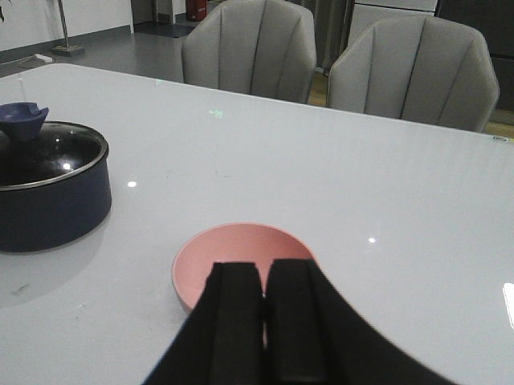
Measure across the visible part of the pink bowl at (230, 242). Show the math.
Physical size: about 13.8 cm
Edge pixels: (172, 278), (300, 240)
Size in pixels = sqrt((300 - 172)^2 + (278 - 240)^2) = 134 px
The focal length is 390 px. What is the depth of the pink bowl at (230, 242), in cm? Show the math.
Depth = focal length * physical size / size in pixels = 390 * 13.8 / 134 = 40.2 cm
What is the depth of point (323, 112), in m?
0.899
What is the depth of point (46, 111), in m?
0.472
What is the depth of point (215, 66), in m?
1.388
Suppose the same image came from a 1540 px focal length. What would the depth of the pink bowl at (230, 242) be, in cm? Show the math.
Depth = focal length * physical size / size in pixels = 1540 * 13.8 / 134 = 158.6 cm
